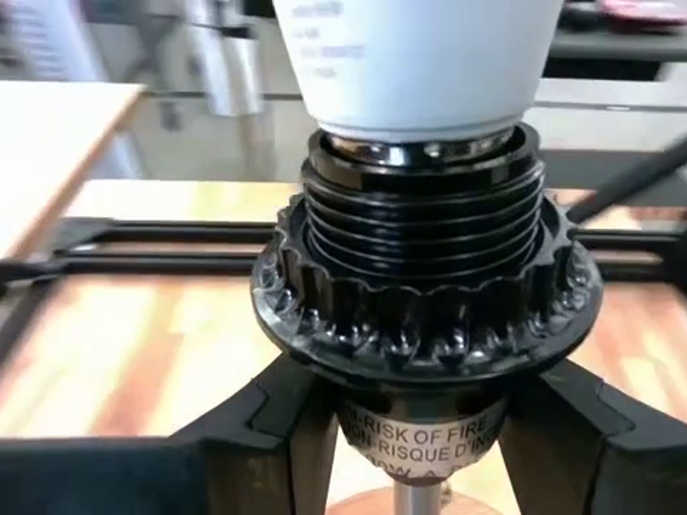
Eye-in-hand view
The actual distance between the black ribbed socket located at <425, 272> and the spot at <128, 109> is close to 90.4 cm.
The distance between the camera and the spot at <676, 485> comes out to 4.4 cm.
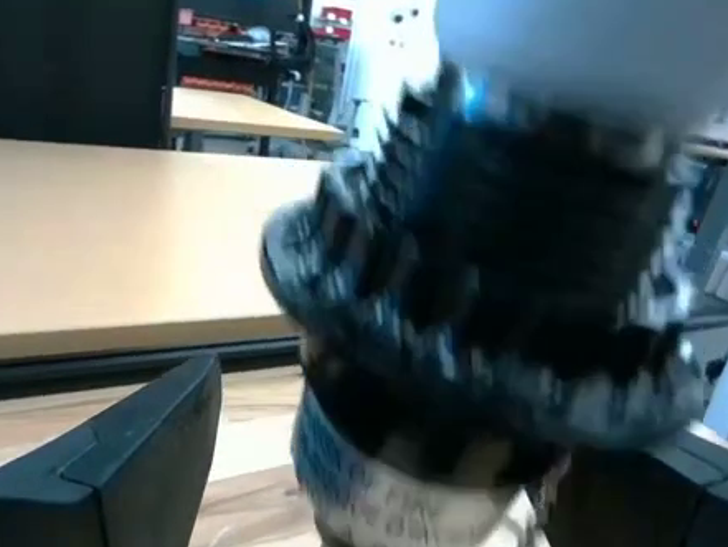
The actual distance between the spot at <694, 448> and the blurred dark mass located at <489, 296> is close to 3.4 cm.
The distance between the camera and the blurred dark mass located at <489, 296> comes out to 6.5 cm.
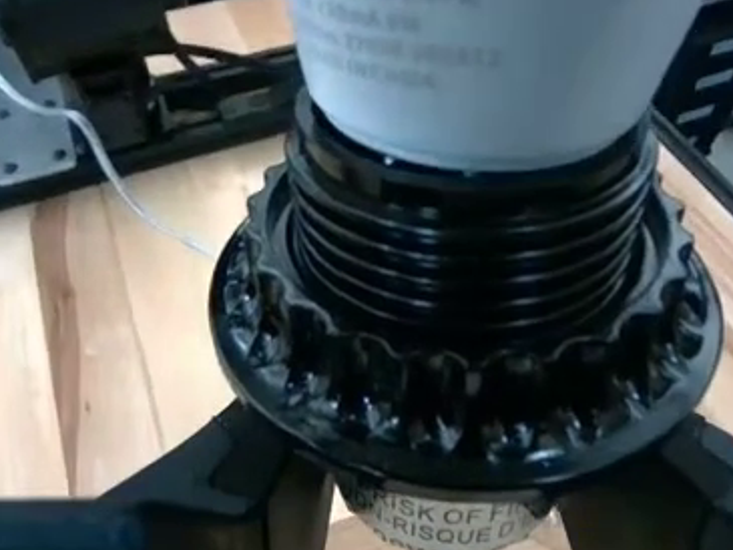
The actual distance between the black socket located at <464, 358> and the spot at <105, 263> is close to 37.8 cm.
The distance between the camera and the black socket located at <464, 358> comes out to 6.4 cm.
